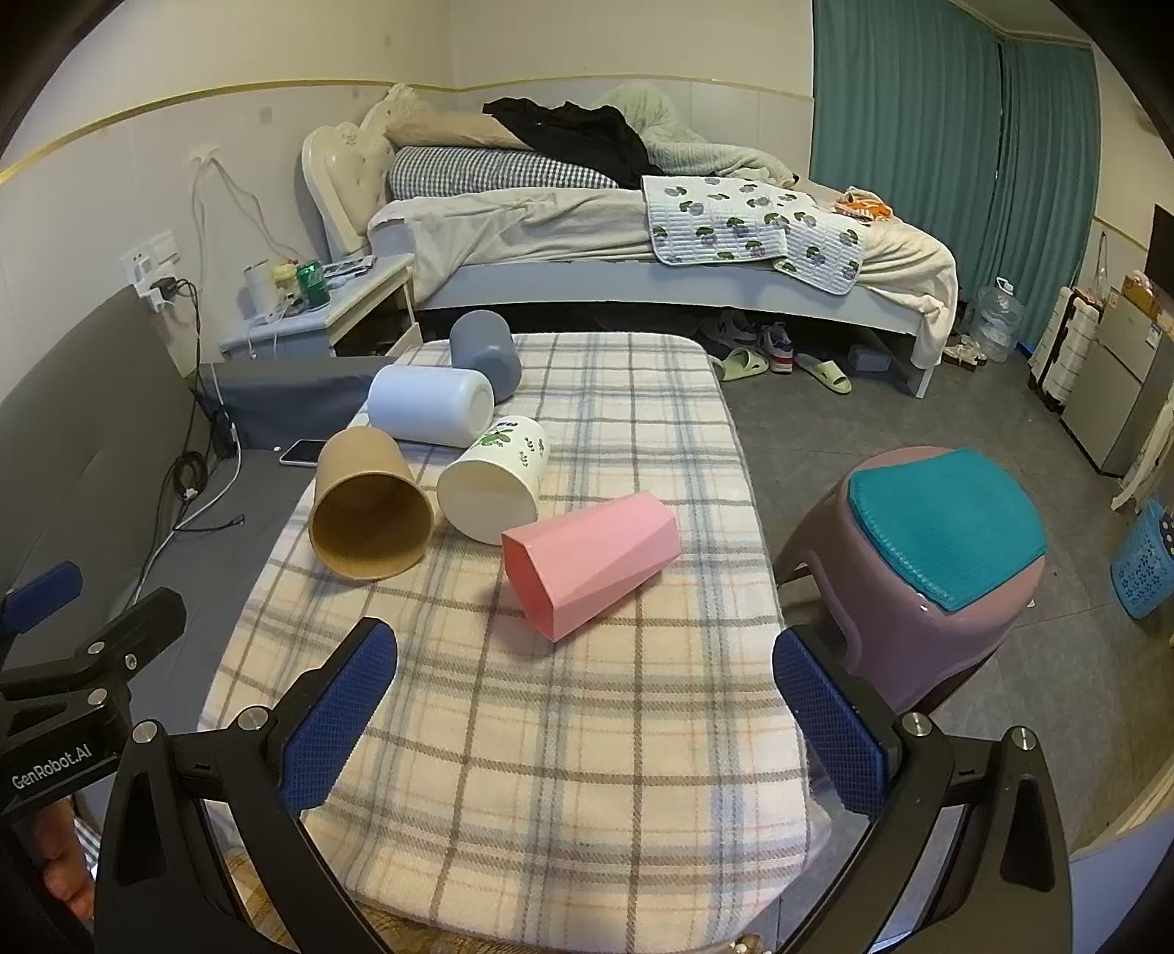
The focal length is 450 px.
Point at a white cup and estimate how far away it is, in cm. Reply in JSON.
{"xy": [486, 492], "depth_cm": 28.8}
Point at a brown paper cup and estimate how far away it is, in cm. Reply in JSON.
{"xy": [368, 518], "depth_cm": 33.4}
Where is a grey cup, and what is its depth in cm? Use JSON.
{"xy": [478, 339], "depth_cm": 42.3}
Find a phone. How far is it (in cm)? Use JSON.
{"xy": [303, 455], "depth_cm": 70.7}
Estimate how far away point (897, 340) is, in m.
1.432
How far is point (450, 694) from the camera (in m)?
0.237
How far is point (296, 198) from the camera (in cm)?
96.5
